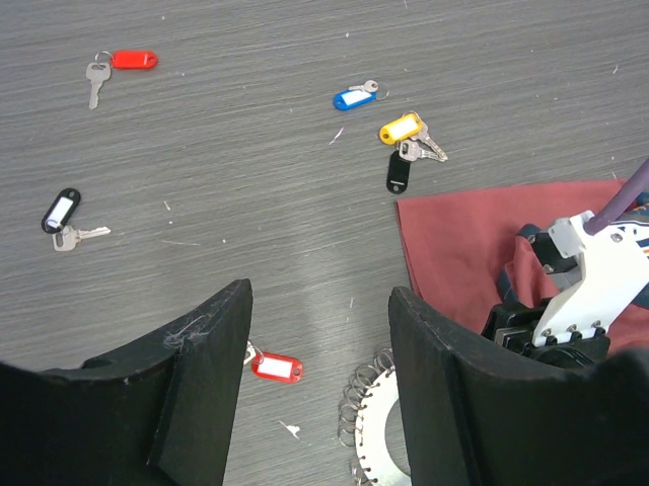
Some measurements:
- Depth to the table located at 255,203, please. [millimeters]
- 398 mm.
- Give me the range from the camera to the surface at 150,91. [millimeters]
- 413 mm.
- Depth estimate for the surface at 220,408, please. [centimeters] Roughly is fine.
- 11 cm.
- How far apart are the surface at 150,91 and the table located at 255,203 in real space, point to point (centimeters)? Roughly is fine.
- 16 cm.
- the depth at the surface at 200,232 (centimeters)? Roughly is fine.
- 39 cm.
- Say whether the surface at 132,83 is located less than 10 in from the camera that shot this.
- No.
